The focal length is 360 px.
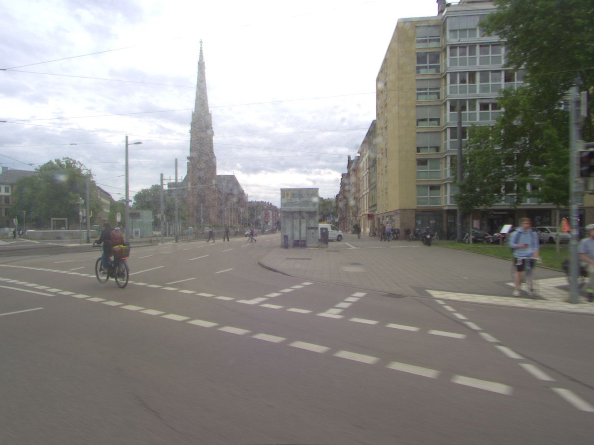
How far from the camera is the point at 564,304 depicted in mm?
8097

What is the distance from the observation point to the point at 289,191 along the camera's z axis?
27232 millimetres

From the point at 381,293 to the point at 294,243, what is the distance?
20.9 metres

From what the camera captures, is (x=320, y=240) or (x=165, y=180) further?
(x=165, y=180)

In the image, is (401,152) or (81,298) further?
(401,152)

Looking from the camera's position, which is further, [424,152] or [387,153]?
[387,153]

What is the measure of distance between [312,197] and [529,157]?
19.7 meters

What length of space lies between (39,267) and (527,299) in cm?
1638

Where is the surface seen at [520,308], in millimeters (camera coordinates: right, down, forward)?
(4666, 1738, 7737)

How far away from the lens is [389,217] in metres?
45.3

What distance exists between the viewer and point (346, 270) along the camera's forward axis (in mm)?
13794

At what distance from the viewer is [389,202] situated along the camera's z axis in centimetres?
4493

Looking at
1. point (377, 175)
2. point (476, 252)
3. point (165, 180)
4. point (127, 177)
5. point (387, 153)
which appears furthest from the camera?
point (377, 175)

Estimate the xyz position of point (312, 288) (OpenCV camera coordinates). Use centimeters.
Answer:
(42, 174, 997)

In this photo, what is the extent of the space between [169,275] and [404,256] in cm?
1226

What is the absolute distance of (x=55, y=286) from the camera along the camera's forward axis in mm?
9402

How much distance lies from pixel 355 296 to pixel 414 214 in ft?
107

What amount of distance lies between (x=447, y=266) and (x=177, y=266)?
35.8 ft

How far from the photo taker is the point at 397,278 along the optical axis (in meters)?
11.8

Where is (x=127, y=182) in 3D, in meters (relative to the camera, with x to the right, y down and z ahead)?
(-14.42, -3.24, 30.55)

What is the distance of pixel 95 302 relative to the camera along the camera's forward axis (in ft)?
24.8

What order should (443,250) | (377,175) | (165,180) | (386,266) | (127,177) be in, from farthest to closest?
1. (377,175)
2. (165,180)
3. (127,177)
4. (443,250)
5. (386,266)

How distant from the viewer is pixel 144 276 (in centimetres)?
1156
